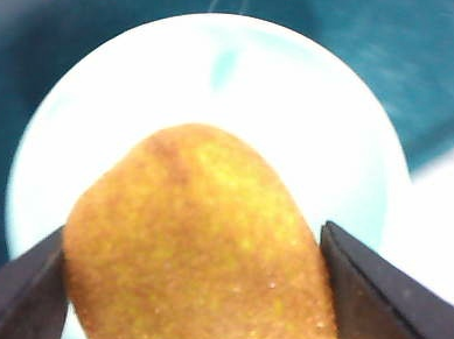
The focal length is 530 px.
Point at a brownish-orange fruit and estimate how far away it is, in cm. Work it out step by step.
Location: (197, 282)
Edges: (68, 284), (317, 247)
Apparent span = √((317 - 68)² + (284 - 247)²) = 252 px
Physical span ≈ 5.0 cm
Depth = focal length · physical span / apparent span = 530 · 5.0 / 252 = 10.5 cm
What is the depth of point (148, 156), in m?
0.12
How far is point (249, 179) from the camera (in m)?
0.11
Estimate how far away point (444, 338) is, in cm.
7.5
